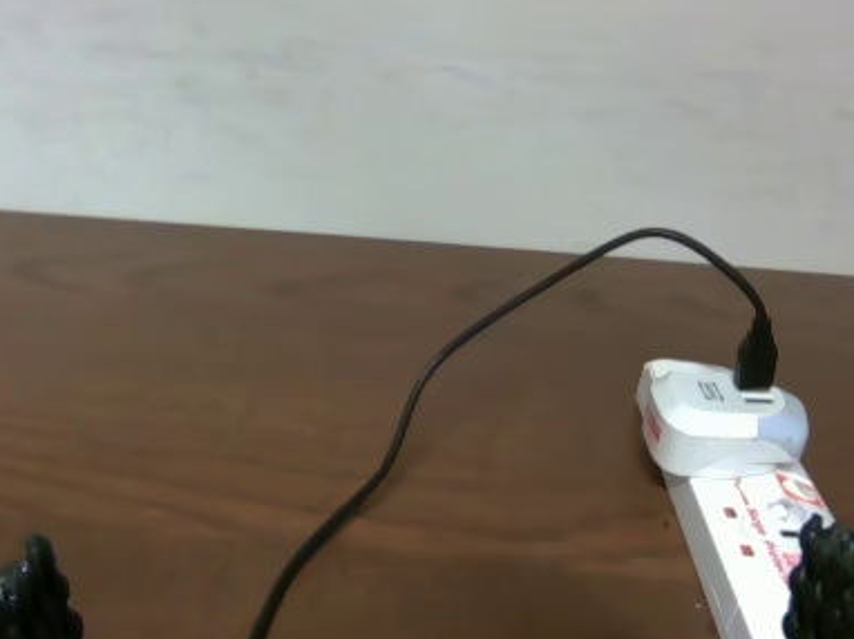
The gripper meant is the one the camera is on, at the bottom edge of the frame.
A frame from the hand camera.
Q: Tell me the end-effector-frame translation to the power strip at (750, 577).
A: right by 13.0 centimeters, then down by 13.0 centimeters, then forward by 15.2 centimeters
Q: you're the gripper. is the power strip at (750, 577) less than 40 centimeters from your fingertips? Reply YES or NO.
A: YES
